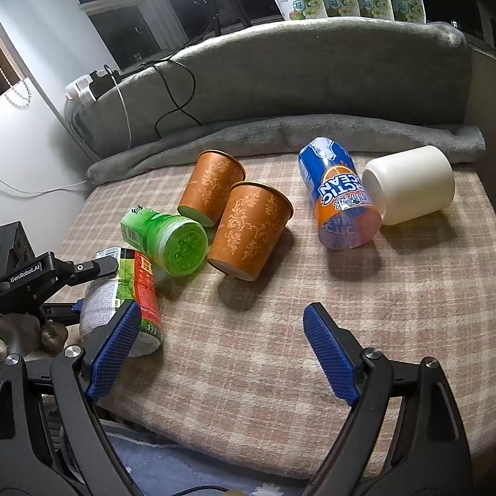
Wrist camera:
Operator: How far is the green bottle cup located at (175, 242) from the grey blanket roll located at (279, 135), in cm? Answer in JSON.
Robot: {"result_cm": 22.8}
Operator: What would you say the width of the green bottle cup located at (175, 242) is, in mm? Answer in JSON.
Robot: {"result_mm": 57}
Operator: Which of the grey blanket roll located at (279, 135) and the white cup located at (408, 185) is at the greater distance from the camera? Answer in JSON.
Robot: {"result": "grey blanket roll"}
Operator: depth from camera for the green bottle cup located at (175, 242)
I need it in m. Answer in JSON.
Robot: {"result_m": 0.241}
